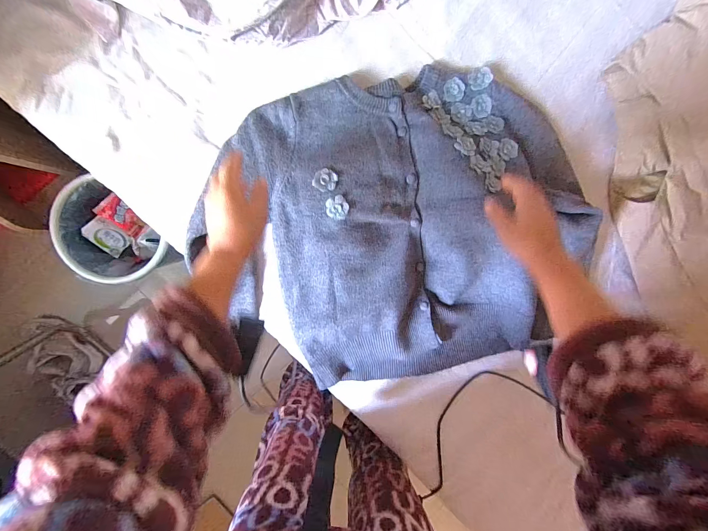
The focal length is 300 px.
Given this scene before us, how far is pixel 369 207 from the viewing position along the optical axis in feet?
1.69

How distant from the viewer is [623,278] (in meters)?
0.63

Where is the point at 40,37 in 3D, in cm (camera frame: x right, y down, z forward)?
(-51.4, -37.5, 49.4)

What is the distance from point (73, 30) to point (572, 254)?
94.8cm

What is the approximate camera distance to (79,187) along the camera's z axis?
0.76 m

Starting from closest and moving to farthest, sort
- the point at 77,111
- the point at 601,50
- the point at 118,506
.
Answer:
the point at 118,506 → the point at 77,111 → the point at 601,50

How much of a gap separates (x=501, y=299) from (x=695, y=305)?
0.39m

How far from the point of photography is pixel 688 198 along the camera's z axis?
561 millimetres

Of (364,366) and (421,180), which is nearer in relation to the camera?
(421,180)

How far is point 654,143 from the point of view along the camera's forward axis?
1.873 ft

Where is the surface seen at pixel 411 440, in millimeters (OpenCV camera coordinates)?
(120, 365, 630)

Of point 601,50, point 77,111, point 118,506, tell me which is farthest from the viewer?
point 601,50

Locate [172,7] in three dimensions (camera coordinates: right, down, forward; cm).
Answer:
(-23.2, -33.0, 38.5)

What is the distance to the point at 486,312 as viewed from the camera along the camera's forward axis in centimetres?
60.4

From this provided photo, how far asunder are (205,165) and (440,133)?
422 millimetres

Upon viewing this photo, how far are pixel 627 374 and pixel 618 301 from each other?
1.700 ft

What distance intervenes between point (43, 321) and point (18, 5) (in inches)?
38.21

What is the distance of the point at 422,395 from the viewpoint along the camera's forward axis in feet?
2.02

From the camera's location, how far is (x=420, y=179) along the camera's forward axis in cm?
52.2

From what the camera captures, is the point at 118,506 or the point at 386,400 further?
the point at 386,400

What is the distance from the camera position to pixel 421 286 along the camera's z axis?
582 millimetres

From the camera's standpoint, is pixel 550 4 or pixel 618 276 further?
pixel 618 276

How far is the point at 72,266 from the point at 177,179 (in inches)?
18.54
